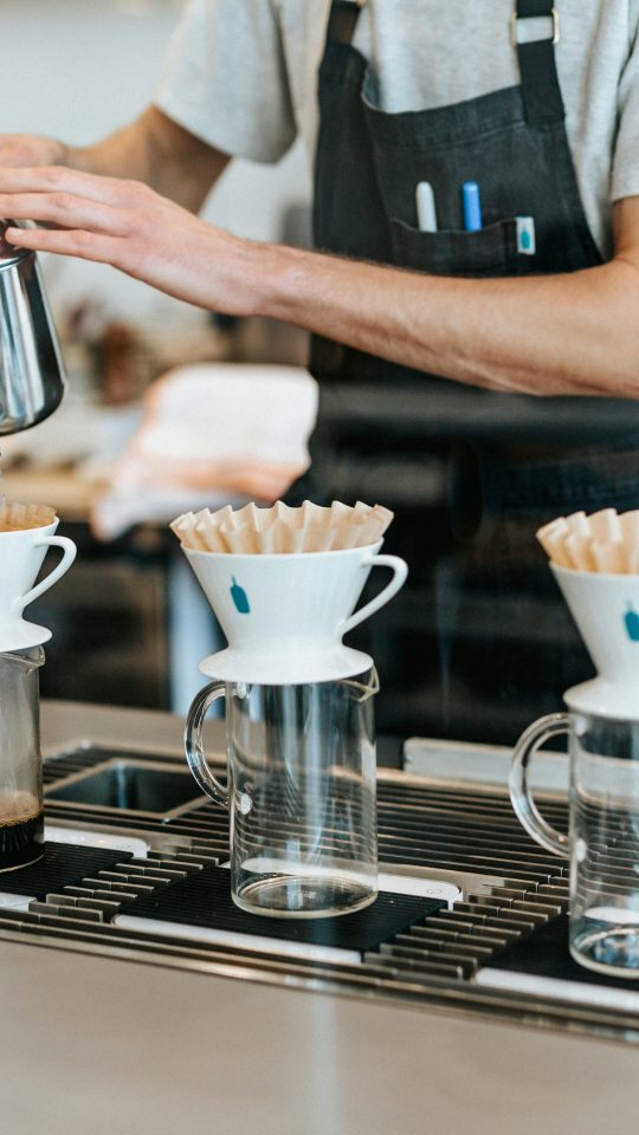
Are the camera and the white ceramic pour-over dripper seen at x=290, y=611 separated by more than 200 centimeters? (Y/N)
N
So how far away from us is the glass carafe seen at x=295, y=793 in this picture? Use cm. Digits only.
139
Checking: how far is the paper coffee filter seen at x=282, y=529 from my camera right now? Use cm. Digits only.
135
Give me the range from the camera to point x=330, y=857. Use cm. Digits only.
139
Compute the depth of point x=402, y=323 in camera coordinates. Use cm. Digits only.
208
